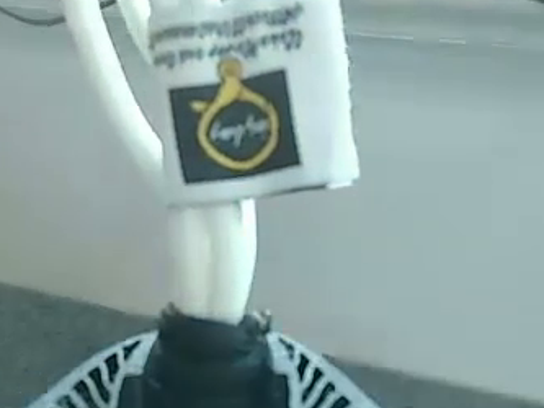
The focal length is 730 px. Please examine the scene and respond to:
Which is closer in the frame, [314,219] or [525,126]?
[525,126]

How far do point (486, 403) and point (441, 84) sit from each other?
0.678ft

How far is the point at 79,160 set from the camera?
472 mm

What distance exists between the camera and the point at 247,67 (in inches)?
3.81

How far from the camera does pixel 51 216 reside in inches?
20.23

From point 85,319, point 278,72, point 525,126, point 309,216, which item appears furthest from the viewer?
point 85,319

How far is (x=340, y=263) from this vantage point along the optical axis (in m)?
0.444

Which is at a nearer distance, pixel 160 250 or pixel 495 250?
pixel 495 250

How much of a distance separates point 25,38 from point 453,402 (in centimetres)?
33.5

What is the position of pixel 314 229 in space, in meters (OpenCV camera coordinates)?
(0.025, 0.015, 0.436)

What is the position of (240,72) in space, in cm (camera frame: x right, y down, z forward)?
(-0.4, -1.7, 9.7)

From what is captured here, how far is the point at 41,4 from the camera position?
0.376 meters

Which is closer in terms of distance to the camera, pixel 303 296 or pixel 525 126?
pixel 525 126

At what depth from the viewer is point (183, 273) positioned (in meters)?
0.110

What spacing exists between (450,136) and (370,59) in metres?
0.056

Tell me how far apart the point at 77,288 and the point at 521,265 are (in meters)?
0.320

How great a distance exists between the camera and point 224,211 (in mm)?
105

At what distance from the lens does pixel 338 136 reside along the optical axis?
9.8cm

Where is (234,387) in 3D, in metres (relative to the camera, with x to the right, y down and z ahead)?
(-0.006, 0.028, 0.111)

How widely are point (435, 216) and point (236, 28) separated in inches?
12.60

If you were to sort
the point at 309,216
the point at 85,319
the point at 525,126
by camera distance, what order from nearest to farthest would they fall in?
the point at 525,126 < the point at 309,216 < the point at 85,319

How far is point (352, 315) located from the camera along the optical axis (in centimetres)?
46.6

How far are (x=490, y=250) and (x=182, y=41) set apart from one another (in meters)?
0.334
